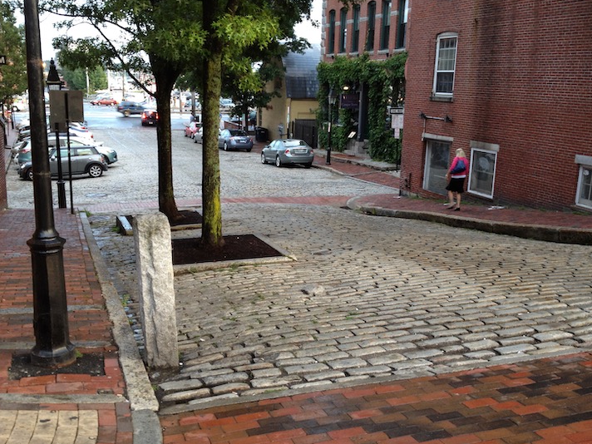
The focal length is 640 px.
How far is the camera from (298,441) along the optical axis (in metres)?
4.44

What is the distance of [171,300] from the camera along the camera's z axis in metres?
5.72

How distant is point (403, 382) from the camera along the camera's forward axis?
17.5 ft

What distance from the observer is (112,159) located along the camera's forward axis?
103 feet

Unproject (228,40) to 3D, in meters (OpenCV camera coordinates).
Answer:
(-0.99, -2.66, 9.41)

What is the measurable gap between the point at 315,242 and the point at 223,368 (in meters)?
6.30

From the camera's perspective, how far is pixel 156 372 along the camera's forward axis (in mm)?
5624

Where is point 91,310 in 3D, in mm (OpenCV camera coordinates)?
(-2316, 1005, 7246)

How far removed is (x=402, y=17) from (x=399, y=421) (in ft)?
96.0

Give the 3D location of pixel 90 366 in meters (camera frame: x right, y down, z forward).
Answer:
(-1.80, 1.26, 5.59)

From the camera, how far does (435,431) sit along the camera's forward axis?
178 inches

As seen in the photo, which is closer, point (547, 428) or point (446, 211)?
point (547, 428)

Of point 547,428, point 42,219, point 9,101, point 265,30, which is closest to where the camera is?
point 547,428

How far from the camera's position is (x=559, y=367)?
5.59 meters

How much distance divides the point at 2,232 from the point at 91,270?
16.4 ft

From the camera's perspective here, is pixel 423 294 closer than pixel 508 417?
No

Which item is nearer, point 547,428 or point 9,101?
point 547,428

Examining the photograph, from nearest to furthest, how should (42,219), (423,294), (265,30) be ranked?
(42,219), (423,294), (265,30)

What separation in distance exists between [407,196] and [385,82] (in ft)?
39.3

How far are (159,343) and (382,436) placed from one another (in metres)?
2.20

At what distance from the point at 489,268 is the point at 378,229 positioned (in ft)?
15.3

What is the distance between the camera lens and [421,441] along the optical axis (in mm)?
4384

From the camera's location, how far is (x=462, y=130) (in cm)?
1870
